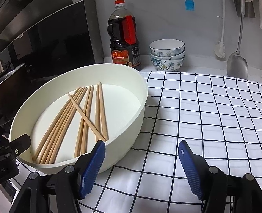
Q1. Along the viewing direction, how far away is the steel spatula at x=237, y=60? In cm, please. Roughly is fine.
A1. Depth: 32 cm.

Q2. i need the depth for the spot at pixel x=222, y=19
In cm, please. Roughly is fine.
A2. Looks like 31 cm.

Q3. The spot at pixel x=149, y=53 or the spot at pixel x=231, y=153: which one is nearer the camera?
A3. I'd say the spot at pixel x=231, y=153.

Q4. From the camera, how far is the spot at pixel x=122, y=24? In cm, please. Roughly is fine.
A4. 36 cm, roughly.

Q5. between the spot at pixel x=40, y=83 and the spot at pixel x=138, y=85 which is further from camera
A5. It's the spot at pixel x=40, y=83.

